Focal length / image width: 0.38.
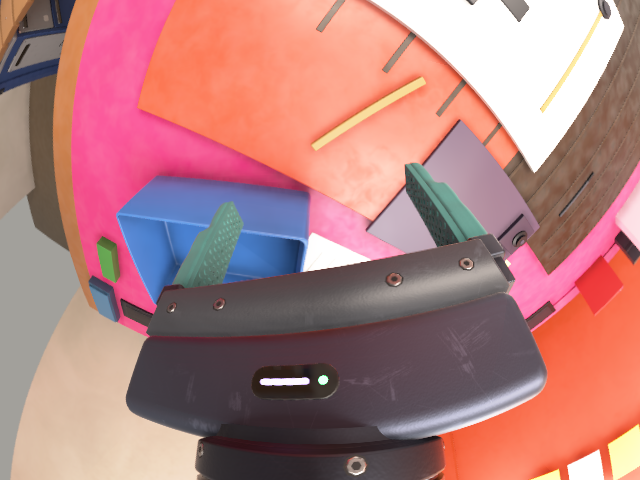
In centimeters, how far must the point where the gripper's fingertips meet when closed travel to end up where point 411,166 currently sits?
6.0

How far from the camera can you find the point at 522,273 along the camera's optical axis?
0.533 m

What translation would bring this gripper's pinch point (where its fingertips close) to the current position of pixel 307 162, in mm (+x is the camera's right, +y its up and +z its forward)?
(-17, 82, 185)

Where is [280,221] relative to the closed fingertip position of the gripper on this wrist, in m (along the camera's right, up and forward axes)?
(-0.048, -0.006, 0.150)

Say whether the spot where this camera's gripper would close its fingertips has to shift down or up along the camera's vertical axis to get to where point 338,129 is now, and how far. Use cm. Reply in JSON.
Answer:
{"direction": "up", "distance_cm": 11.6}

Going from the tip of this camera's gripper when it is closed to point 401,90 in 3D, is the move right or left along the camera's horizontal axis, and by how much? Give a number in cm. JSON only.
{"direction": "right", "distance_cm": 10.5}

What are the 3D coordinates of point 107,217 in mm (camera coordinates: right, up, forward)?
(-476, 50, 395)

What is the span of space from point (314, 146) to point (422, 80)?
17.3 cm

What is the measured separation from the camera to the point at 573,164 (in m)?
0.302

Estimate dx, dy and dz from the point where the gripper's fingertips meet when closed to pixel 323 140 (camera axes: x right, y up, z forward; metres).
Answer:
(0.006, 0.104, 0.154)

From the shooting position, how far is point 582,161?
0.959 ft

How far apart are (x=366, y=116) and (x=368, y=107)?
0.013 m

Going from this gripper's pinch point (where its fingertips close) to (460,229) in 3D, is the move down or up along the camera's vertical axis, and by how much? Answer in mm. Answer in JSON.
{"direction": "down", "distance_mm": 25}

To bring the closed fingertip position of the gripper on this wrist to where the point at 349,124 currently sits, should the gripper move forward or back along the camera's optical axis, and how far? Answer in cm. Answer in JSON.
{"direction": "forward", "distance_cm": 14.0}

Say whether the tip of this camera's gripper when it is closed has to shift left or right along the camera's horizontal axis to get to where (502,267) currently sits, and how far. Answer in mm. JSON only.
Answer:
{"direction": "right", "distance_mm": 63}

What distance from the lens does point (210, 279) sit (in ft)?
0.364

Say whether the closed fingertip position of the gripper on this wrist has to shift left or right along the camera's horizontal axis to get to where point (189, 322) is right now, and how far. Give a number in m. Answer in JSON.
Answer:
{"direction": "left", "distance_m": 0.038}

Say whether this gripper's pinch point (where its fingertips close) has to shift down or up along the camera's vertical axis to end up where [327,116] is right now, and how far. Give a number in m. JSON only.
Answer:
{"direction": "up", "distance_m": 0.134}

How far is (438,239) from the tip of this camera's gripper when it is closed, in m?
0.079
